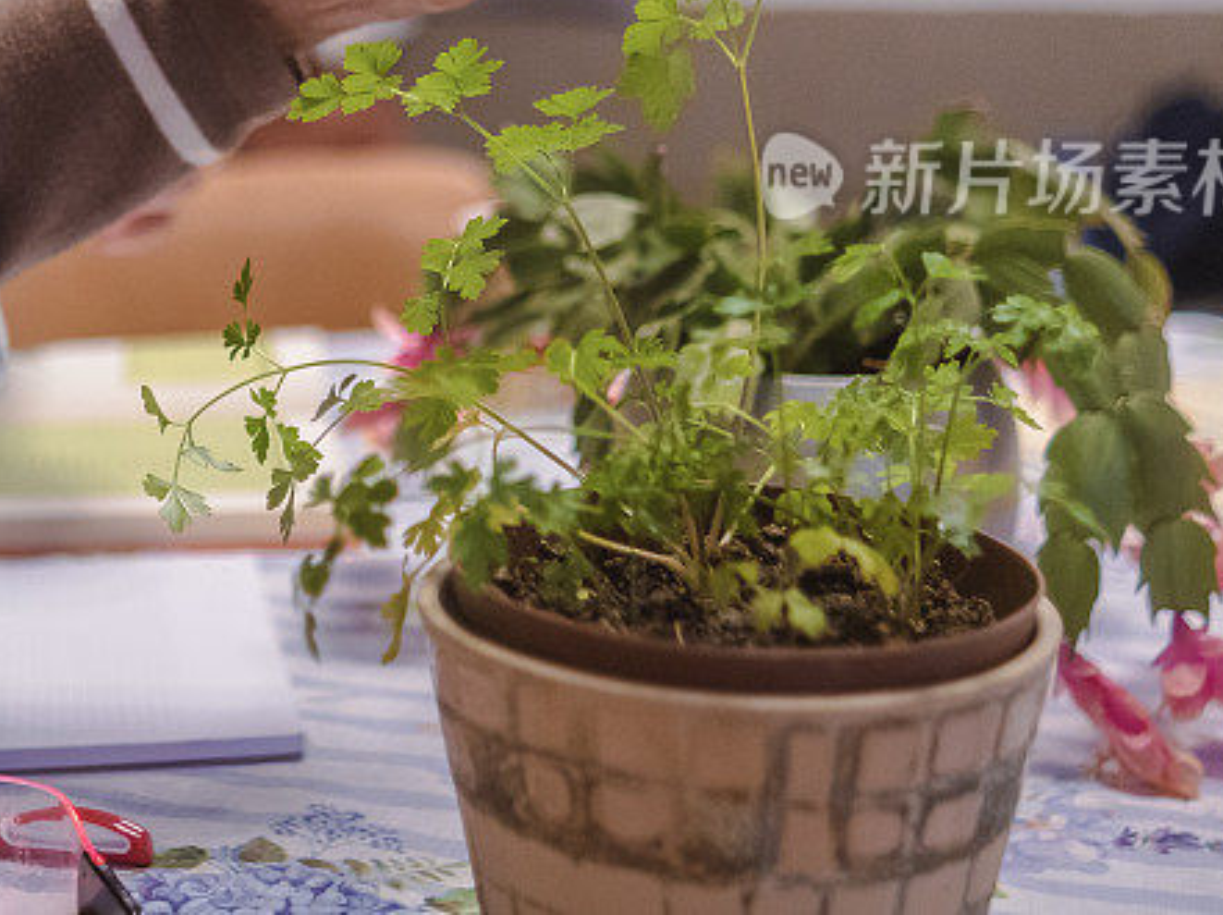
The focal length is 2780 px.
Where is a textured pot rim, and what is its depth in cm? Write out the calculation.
Location: (714, 700)
Edges: (431, 639), (1046, 661)
Size in pixels = sqrt((1046 - 431)^2 + (661 - 639)^2) = 615 px
Real size: about 14.4 cm
Depth = focal length * real size / size in pixels = 2780 * 14.4 / 615 = 65.1 cm
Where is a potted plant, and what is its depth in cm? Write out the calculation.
Location: (719, 506)
Edges: (470, 40), (935, 905)
Size in pixels = sqrt((935 - 470)^2 + (905 - 40)^2) = 982 px
Real size: about 23.9 cm
Depth = focal length * real size / size in pixels = 2780 * 23.9 / 982 = 67.7 cm
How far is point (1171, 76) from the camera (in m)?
0.996
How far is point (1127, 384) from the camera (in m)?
0.777
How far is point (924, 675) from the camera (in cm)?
62.3
